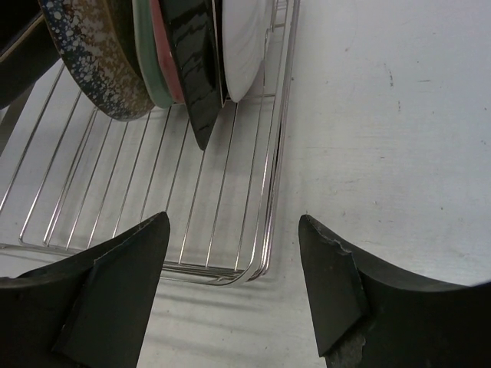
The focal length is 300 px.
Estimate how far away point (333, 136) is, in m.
0.32
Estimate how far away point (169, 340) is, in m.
0.29
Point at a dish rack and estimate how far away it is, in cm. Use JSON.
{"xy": [84, 175], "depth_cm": 41.2}
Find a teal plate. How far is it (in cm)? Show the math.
Pixel: (156, 84)
Endpoints: (138, 56), (156, 52)
Apparent span = sqrt((156 - 138)**2 + (56 - 52)**2) = 18 px
Physical span ~ 1.6 cm
Distance from the camera = focal length * physical span / apparent span = 300 * 1.6 / 18 = 26.7 cm
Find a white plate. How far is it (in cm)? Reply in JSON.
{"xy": [246, 19], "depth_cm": 23.4}
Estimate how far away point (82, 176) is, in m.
0.41
